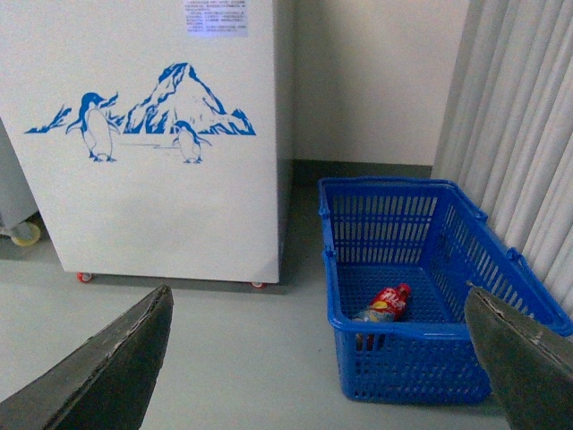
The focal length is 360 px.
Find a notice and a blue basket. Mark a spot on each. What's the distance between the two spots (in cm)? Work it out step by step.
Notice: at (217, 15), depth ≈ 54.3 cm
Blue basket: at (411, 367), depth ≈ 57.5 cm
Difference across the image ≈ 63.4 cm
Depth difference = 57.5 − 54.3 = 3.2 cm
Total distance = √(difference across the image² + depth difference²) = √(63.4² + 3.2²) = 63.5 cm
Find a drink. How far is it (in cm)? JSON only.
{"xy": [387, 303], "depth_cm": 76.1}
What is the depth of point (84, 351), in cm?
7.2
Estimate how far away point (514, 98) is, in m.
0.667
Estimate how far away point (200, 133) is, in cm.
64.3
